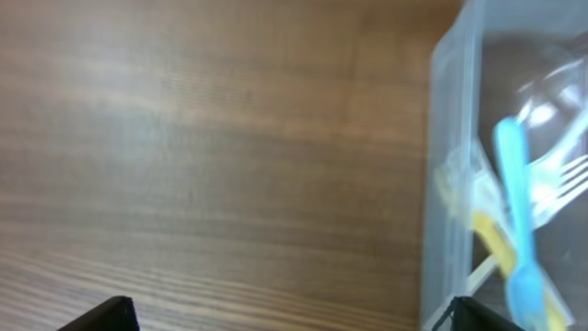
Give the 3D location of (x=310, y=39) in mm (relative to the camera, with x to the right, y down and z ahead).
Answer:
(13, -96, 307)

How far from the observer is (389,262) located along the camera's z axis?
30.0cm

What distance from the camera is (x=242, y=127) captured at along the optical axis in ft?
1.01

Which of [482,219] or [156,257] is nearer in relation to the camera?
[482,219]

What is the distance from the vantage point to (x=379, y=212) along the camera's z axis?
0.989 feet

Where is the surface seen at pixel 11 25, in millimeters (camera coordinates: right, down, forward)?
(-225, -112, 319)

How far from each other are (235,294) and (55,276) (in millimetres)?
144

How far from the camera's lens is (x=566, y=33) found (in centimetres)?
29.6

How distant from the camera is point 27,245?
31.4cm

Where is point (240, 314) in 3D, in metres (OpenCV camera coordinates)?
(-0.041, 0.115, 0.305)

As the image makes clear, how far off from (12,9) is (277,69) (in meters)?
0.22

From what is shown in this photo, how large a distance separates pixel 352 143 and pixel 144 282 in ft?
0.64

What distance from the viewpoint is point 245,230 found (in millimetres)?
306

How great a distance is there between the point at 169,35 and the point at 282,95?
10.0cm

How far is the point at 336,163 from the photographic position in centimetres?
30.4

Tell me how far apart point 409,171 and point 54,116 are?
0.917ft

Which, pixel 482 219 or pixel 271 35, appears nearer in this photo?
pixel 482 219

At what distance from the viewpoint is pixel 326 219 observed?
0.995 feet

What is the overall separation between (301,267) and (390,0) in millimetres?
214

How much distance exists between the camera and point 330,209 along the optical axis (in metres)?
0.30
